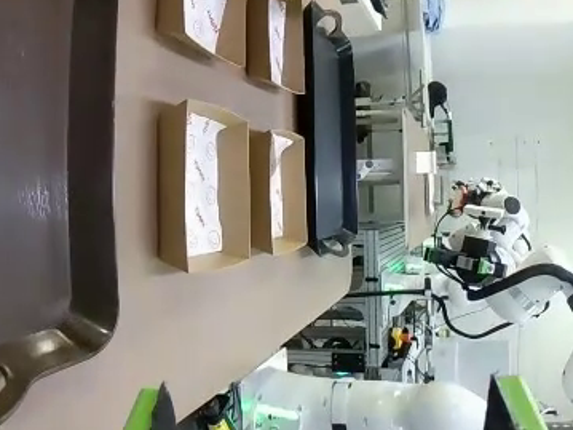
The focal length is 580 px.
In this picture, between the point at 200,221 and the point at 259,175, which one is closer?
the point at 200,221

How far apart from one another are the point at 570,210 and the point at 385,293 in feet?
9.29

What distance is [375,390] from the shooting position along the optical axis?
3.291 feet

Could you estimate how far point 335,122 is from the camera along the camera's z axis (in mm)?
1017

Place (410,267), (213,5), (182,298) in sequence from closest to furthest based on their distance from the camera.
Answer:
1. (182,298)
2. (213,5)
3. (410,267)

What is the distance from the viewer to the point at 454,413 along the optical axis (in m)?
0.92

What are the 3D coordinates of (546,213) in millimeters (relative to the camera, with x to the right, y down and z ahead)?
(2174, -8, 4513)

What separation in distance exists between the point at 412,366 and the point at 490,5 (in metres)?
2.93

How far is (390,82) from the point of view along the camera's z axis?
4398 millimetres

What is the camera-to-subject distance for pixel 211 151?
57.1 centimetres

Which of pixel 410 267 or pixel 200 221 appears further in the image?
pixel 410 267

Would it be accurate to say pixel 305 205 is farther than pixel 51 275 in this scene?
Yes

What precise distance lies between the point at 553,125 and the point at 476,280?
3.99 metres

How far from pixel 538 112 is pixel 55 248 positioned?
4.78 metres

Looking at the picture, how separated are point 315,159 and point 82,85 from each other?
19.93 inches

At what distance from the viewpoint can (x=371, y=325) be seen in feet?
7.99

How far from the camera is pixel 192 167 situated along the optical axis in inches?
21.01

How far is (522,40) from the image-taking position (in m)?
4.28

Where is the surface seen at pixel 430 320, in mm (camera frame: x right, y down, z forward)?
(775, 576, 3044)

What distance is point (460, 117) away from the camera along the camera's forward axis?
4.70 metres

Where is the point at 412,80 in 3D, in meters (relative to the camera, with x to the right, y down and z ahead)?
(0.858, -0.920, 3.827)

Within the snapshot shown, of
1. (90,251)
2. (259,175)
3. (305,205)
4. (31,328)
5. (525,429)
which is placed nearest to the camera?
(525,429)

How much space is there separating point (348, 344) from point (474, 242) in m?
1.59
